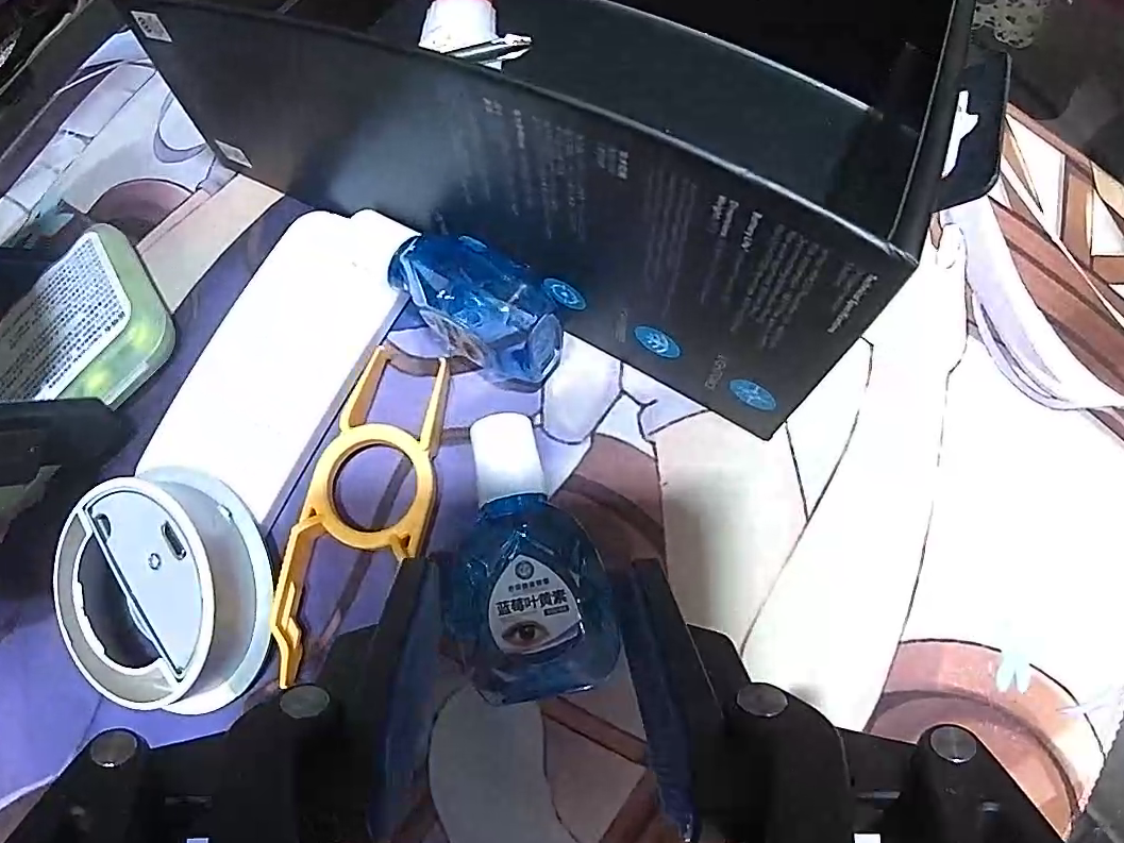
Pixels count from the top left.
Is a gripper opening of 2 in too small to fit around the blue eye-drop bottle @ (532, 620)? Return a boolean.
false
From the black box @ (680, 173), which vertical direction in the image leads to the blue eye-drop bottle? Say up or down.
down
